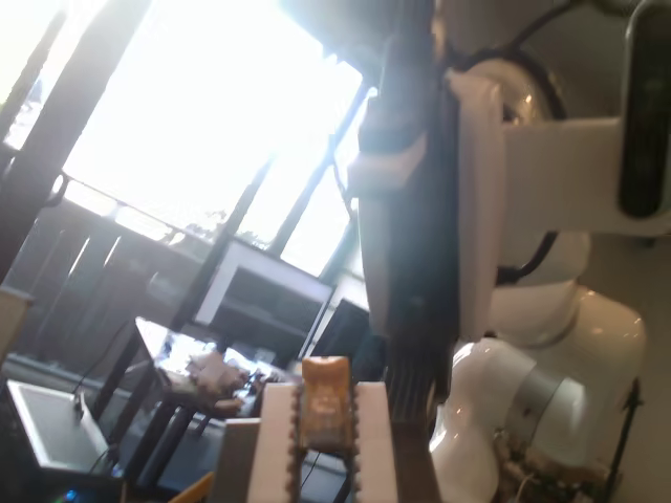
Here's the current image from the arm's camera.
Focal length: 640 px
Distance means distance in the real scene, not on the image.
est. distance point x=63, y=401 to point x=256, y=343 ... 22.8 in
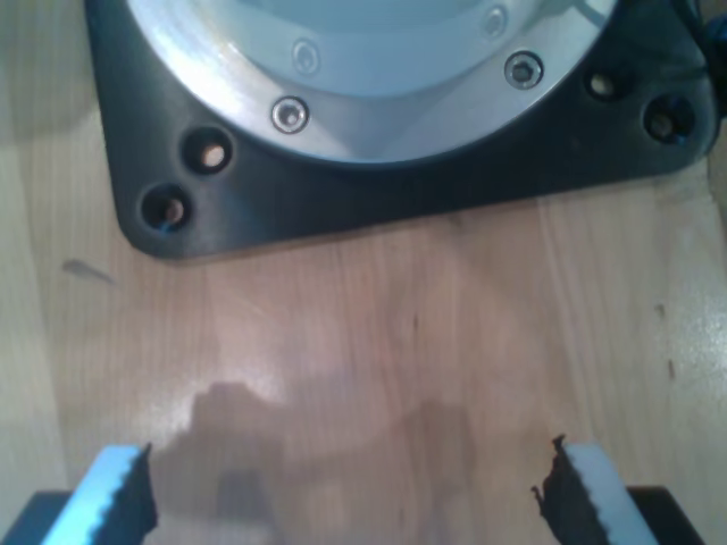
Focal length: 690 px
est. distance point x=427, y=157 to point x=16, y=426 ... 4.8 in
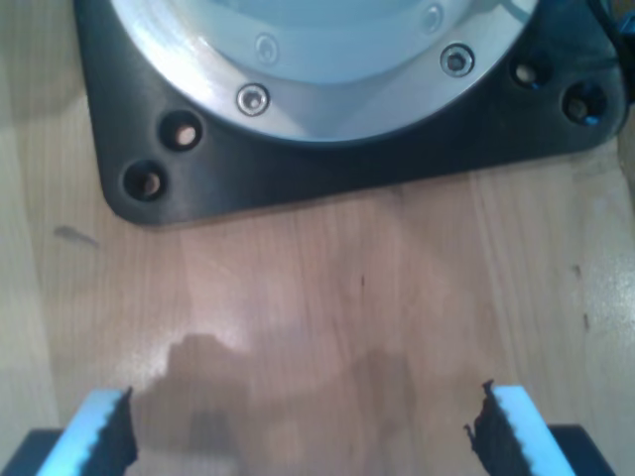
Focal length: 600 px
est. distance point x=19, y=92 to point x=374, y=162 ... 4.2 in
